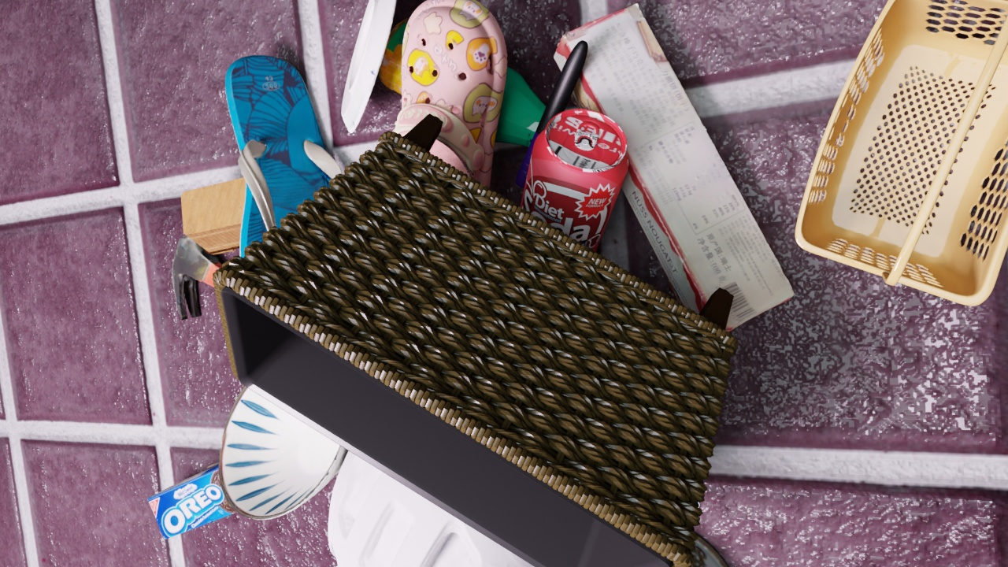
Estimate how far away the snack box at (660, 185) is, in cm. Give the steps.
Opposite edges: (587, 22), (750, 320)
True size ≈ 27.8 cm
Size in the image = sqrt((750 - 587)^2 + (320 - 22)^2) = 340 px
Focal length ≈ 720 px
Depth = focal length * true size / size in the image = 720 * 27.8 / 340 = 58.9 cm
